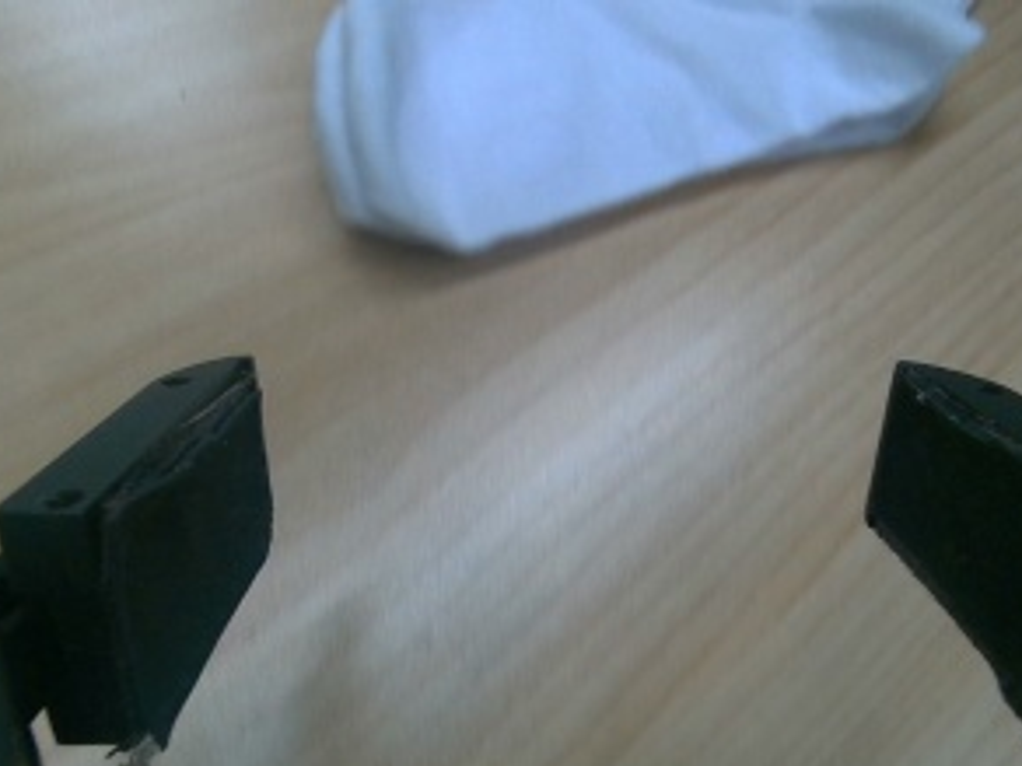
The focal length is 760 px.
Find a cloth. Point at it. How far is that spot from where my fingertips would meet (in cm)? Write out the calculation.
Where the fingertips would meet: at (589, 433), depth ≈ 11.2 cm
Cloth: at (519, 113), depth ≈ 19.7 cm
Forward = object depth - fingertip depth = 19.7 - 11.2 = 8.5 cm
Right of the fingertips ≈ -1.0 cm
Down from the fingertips ≈ -8.1 cm
Total distance = sqrt(forward^2 + right^2 + down^2) = sqrt(8.5^2 + (-1.0)^2 + (-8.1)^2) = 11.8 cm
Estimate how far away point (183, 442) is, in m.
0.082
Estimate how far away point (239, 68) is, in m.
0.203
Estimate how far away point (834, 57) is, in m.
0.212
